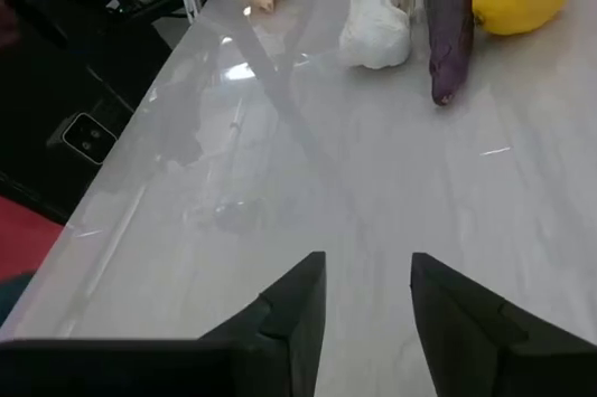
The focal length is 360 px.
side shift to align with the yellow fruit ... 9.4 cm to the right
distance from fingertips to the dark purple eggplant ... 15.9 cm
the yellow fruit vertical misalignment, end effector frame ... 8.6 cm up
